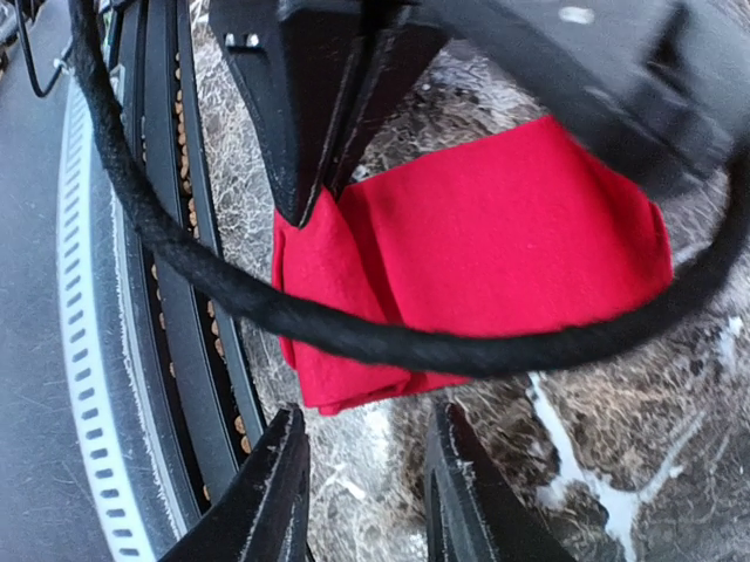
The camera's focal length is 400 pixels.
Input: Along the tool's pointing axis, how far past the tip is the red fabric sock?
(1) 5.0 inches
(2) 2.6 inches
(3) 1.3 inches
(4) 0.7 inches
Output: 2
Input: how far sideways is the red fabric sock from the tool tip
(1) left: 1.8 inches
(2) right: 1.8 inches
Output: 2
